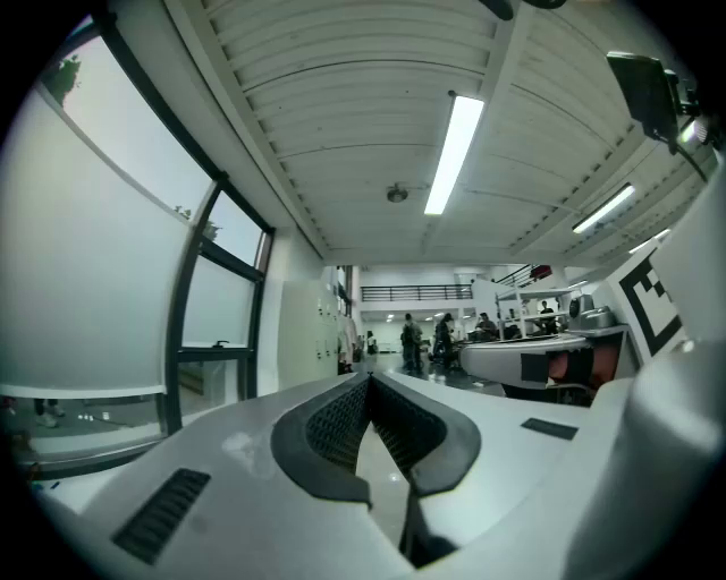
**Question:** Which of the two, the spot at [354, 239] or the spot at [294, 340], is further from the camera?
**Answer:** the spot at [354, 239]

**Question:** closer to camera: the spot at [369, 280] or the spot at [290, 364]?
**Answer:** the spot at [290, 364]

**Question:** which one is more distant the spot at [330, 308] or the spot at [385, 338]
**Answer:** the spot at [385, 338]

